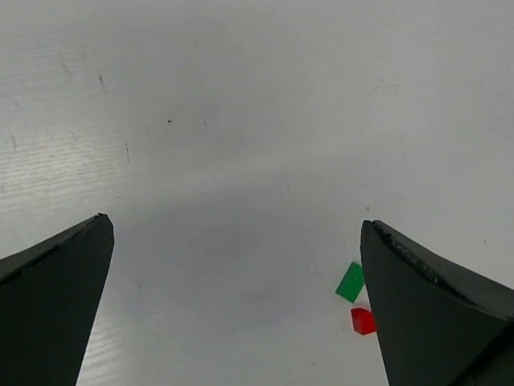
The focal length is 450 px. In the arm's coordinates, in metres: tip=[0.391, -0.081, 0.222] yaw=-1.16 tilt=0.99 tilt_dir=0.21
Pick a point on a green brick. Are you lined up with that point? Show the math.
Green brick: at (352, 283)
Spot straight below the gripper: (172, 216)
Error right in the picture ≈ 0.155 m
Error up in the picture ≈ -0.058 m
Picture right, in the arm's axes = (cos(yaw), sin(yaw)) = (cos(-1.16), sin(-1.16)) = (0.399, -0.917)
Picture up, in the arm's axes = (-sin(yaw), cos(yaw)) = (0.917, 0.399)
Move = error right × picture right + error up × picture up = 0.155 × (0.399, -0.917) + (-0.058) × (0.917, 0.399) = (0.009, -0.165) m
Goal = tip + move = (0.391, -0.081) + (0.009, -0.165) = (0.400, -0.246) m
Length of the move = √(0.009² + (-0.165)²) = 0.165 m
Lined up (within 0.02 m)? 0.165 ≥ 0.02, so no
